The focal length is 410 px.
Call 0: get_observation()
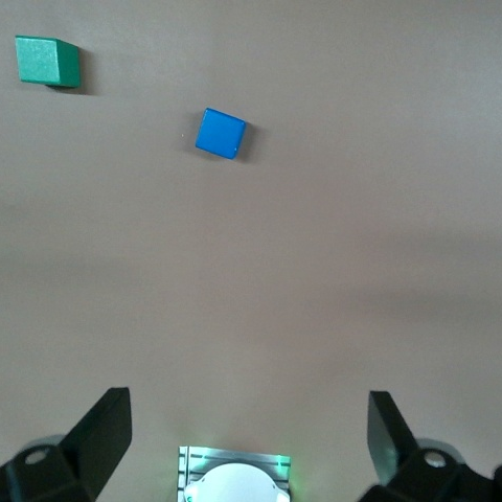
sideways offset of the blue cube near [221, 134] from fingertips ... Left: 6 cm.
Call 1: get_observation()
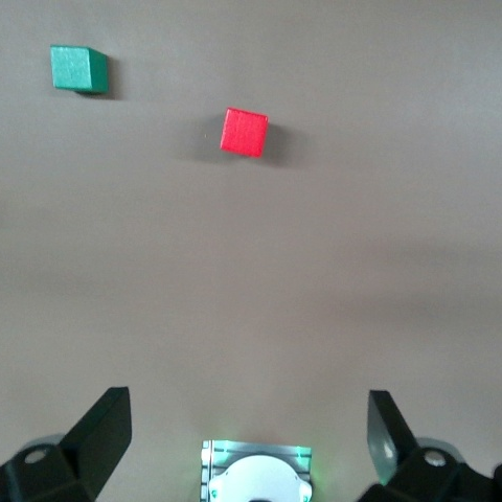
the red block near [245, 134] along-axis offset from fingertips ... 36 cm.
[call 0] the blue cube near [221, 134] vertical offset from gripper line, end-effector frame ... Up: 16 cm.
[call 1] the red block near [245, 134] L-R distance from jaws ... Left: 3 cm.
